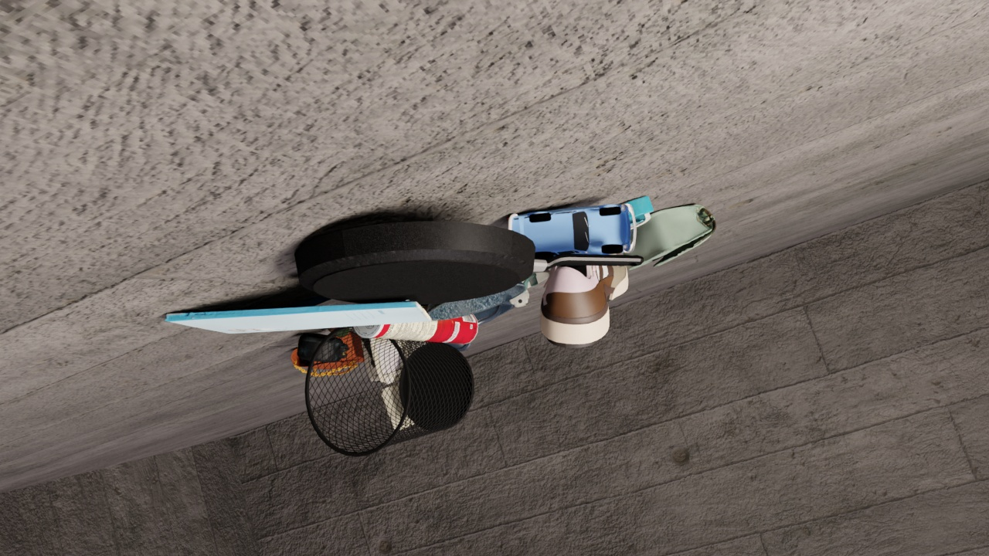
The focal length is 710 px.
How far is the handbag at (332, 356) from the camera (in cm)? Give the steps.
Opposite edges: (290, 357), (364, 350)
Real size across the view ≈ 13.5 cm
Apparent size = √((364 − 290)² + (357 − 350)²) = 74 px
Distance = focal length × real size / apparent size = 710 × 13.5 / 74 = 129.5 cm
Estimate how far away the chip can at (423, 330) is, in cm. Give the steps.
Opposite edges: (360, 337), (478, 326)
Real size across the view ≈ 16.4 cm
Apparent size = √((478 − 360)² + (337 − 326)²) = 119 px
Distance = focal length × real size / apparent size = 710 × 16.4 / 119 = 97.8 cm
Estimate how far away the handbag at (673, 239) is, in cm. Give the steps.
Opposite edges: (631, 253), (710, 212)
Real size across the view ≈ 13.5 cm
Apparent size = √((710 − 631)² + (253 − 212)²) = 89 px
Distance = focal length × real size / apparent size = 710 × 13.5 / 89 = 107.7 cm
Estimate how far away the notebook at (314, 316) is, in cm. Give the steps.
Opposite edges: (166, 321), (424, 310)
Real size across the view ≈ 28.8 cm
Apparent size = √((424 − 166)² + (321 − 310)²) = 258 px
Distance = focal length × real size / apparent size = 710 × 28.8 / 258 = 79.3 cm
